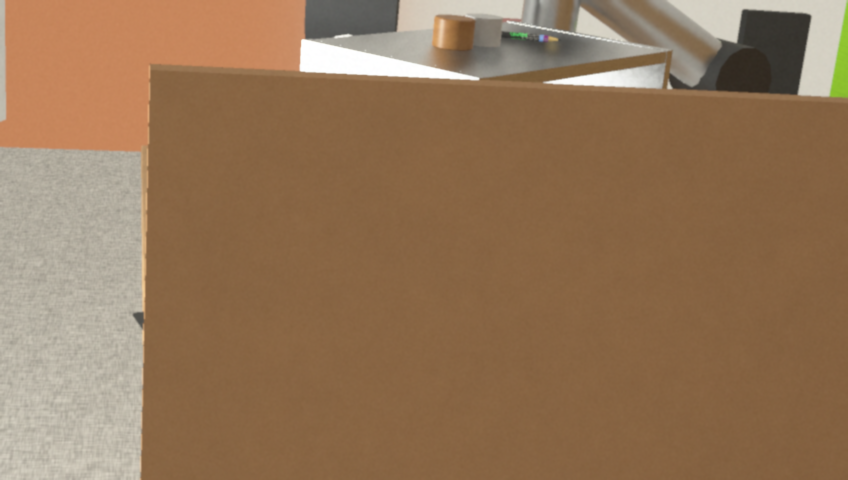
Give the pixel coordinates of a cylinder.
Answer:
[487,29]

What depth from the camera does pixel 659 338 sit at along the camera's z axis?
86.3 cm

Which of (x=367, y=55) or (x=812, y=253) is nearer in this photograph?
(x=812, y=253)

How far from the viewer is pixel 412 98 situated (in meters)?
0.775

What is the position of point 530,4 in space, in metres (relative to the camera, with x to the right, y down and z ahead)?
(0.148, -0.327, 1.771)

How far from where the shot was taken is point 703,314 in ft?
2.837

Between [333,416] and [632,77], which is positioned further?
[632,77]

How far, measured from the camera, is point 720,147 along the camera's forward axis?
829mm

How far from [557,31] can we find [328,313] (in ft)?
2.575

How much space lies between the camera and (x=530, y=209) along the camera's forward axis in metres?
0.814

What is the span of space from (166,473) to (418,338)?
183 mm

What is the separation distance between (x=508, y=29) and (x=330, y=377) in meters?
0.757

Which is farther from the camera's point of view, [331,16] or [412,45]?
[331,16]

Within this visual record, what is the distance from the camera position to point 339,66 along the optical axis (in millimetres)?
1246

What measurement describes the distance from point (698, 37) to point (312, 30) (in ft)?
1.886

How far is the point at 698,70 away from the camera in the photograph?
184.2cm

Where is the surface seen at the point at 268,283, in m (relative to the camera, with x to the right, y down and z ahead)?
(-0.097, 0.027, 0.793)

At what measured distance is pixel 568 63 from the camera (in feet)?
4.187
